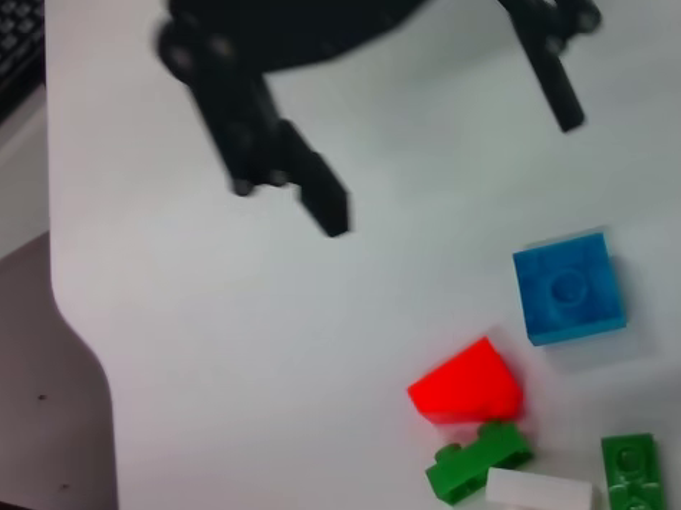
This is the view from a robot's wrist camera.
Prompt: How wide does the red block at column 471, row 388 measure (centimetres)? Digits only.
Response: 3.0

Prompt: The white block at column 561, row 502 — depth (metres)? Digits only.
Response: 0.252

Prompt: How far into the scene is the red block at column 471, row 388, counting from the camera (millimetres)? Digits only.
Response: 276

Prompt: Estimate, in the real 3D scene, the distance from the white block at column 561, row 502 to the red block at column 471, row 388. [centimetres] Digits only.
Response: 4.4

